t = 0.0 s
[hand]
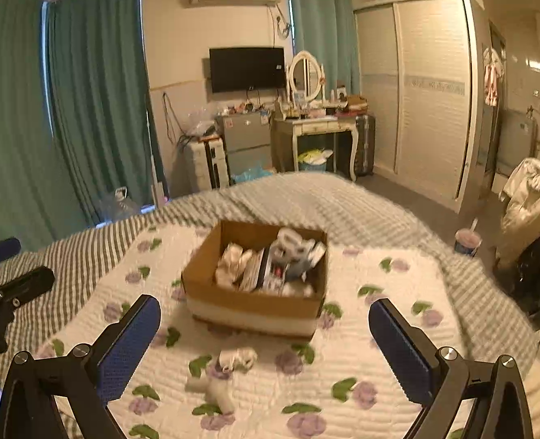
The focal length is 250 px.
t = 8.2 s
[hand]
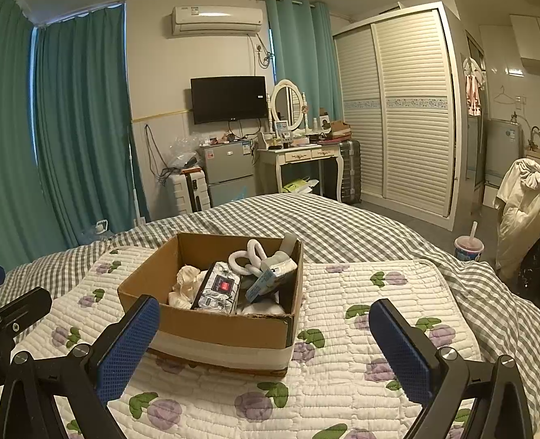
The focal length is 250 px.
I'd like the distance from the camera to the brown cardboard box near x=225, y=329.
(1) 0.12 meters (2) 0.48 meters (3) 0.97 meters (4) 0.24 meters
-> 4
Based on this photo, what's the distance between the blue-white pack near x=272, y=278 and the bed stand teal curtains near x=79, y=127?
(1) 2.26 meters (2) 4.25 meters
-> 1
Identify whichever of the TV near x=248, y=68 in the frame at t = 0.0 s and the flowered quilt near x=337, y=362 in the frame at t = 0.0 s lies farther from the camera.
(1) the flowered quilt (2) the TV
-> 2
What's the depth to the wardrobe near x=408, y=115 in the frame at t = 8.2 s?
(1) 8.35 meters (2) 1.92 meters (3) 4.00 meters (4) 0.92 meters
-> 2
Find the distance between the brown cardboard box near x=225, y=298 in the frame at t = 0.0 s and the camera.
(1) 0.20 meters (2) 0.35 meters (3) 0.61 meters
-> 2
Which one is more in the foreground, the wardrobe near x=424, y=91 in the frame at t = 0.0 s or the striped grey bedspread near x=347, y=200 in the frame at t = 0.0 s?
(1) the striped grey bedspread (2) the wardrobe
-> 1
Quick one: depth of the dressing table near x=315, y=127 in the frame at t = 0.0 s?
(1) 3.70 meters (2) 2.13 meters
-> 2
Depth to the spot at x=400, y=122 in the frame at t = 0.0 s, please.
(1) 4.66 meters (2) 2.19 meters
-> 2
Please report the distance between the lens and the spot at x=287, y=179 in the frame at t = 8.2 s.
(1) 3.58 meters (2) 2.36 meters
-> 2
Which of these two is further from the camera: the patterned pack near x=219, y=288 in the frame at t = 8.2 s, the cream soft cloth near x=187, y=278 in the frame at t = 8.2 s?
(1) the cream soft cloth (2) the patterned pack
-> 1
